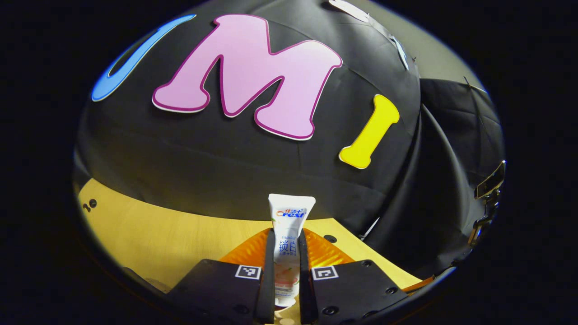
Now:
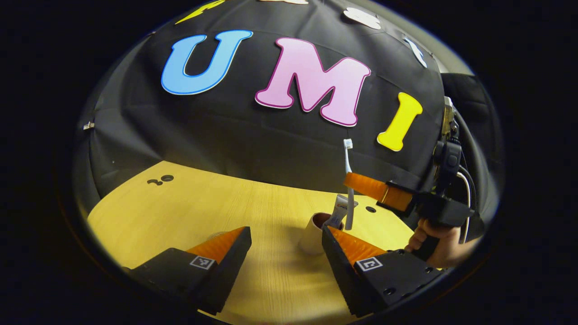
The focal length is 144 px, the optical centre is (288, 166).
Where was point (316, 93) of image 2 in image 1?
[250, 85]
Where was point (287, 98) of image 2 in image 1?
[201, 95]
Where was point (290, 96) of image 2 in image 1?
[205, 92]
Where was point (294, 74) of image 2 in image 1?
[219, 56]
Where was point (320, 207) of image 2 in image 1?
hidden
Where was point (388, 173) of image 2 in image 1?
[349, 194]
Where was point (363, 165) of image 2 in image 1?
[317, 190]
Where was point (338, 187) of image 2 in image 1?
hidden
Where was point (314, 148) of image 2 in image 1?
[244, 173]
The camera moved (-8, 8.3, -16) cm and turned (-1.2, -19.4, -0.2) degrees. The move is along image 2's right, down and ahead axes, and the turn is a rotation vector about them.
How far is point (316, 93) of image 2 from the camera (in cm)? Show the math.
Match in image 1: (250, 85)
Lens distortion: too large to triangulate
Estimated depth ≈ 39.8 cm
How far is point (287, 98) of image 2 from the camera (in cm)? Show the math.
Match in image 1: (201, 95)
Lens distortion: too large to triangulate
Estimated depth ≈ 40.1 cm
